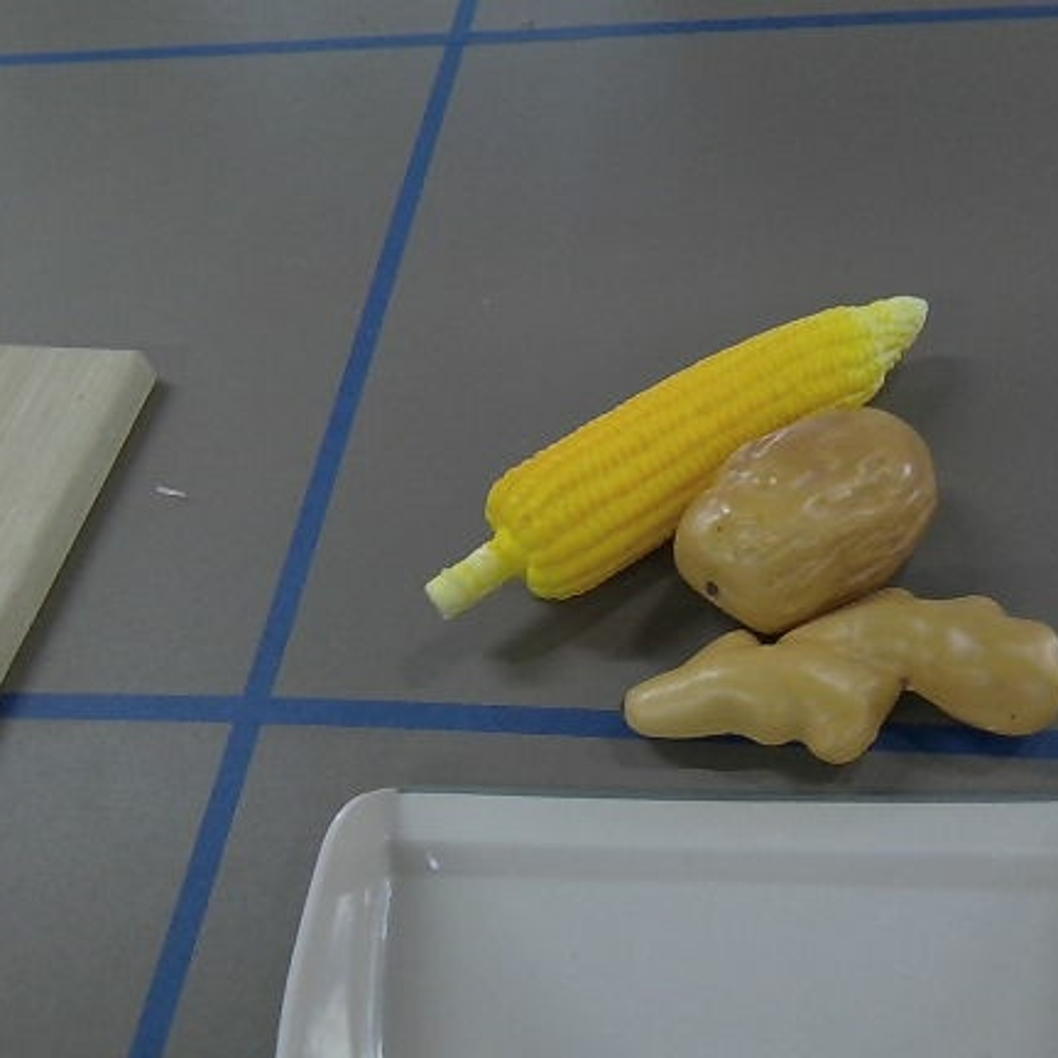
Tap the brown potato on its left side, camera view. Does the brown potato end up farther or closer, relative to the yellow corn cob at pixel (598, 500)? farther
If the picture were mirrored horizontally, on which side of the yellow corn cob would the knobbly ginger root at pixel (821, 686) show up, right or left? left
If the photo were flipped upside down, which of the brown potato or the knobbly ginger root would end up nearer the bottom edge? the brown potato
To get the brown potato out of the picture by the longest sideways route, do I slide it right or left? left
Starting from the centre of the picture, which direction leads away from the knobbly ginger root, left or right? left
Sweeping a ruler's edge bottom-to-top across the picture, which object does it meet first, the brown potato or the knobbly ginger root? the knobbly ginger root
